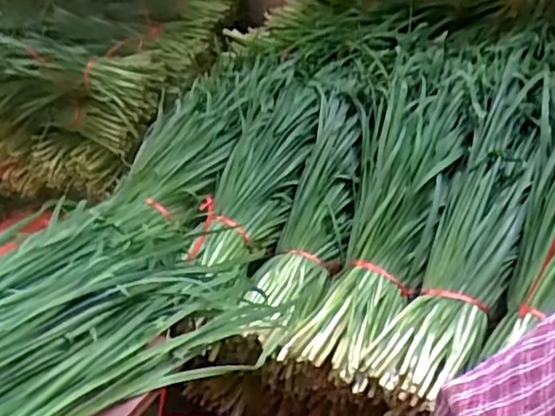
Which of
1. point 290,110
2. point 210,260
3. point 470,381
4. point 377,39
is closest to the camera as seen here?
point 470,381

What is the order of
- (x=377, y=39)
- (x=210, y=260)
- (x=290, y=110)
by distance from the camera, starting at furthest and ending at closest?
1. (x=377, y=39)
2. (x=290, y=110)
3. (x=210, y=260)

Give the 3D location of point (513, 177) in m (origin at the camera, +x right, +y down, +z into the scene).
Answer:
(0.282, -0.036, 0.777)

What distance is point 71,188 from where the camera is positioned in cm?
155.0

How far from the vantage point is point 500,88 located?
862mm

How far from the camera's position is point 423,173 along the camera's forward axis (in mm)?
787

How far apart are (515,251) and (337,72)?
0.42 m

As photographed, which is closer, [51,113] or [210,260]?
[210,260]

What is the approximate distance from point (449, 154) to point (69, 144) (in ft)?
3.31

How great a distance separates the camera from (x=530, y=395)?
257mm

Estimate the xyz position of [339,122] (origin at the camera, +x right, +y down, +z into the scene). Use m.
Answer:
(0.088, -0.120, 0.920)

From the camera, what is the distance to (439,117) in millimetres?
828

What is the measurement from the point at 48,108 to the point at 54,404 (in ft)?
3.70

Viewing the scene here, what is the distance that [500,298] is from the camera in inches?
28.05

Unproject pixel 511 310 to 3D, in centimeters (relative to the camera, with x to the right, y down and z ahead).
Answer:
(24.6, 10.7, 68.3)

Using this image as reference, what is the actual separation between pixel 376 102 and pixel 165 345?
1.579 ft

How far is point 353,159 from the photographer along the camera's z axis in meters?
0.87

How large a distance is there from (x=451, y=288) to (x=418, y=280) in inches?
1.96

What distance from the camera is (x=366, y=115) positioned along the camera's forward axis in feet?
2.99

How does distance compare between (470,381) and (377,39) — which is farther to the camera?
(377,39)

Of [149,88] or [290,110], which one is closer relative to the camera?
[290,110]

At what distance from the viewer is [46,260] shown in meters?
0.67

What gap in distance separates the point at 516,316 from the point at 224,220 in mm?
378
